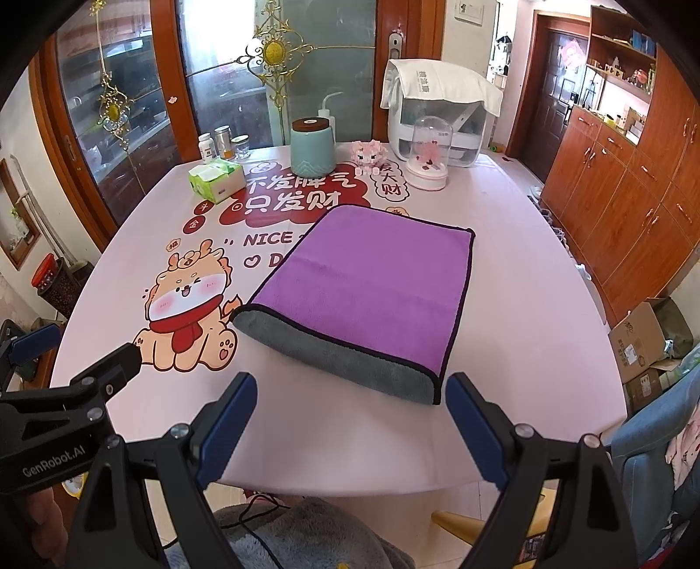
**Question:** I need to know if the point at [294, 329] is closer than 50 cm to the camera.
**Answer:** Yes.

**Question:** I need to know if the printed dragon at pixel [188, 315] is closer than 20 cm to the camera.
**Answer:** No.

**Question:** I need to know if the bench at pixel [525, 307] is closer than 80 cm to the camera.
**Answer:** Yes.

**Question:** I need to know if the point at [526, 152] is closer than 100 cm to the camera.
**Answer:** No.

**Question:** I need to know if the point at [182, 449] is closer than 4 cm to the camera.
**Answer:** No.

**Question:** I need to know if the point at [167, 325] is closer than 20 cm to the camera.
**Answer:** No.

